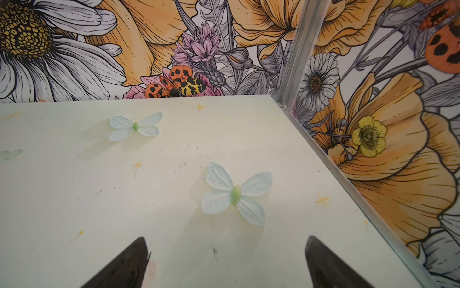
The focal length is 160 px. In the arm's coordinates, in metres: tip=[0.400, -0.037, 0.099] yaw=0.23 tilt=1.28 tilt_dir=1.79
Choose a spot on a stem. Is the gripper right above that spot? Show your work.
Stem: pixel (412, 63)
Where the gripper would land: (222, 280)
Offset right in the picture ≈ 0.243 m
Offset up in the picture ≈ 0.197 m
Picture right, in the arm's axes = (cos(yaw), sin(yaw)) = (cos(0.23), sin(0.23)) = (0.974, 0.228)
Picture up, in the arm's axes = (-sin(yaw), cos(yaw)) = (-0.228, 0.974)
Move = offset right × picture right + offset up × picture up = 0.243 × (0.974, 0.228) + 0.197 × (-0.228, 0.974) = (0.192, 0.247) m
Target = tip + move = (0.400, -0.037) + (0.192, 0.247) = (0.592, 0.210) m
Length of the move = √(0.192² + 0.247²) = 0.313 m
Lined up (within 0.02 m)? 0.313 ≥ 0.02, so no
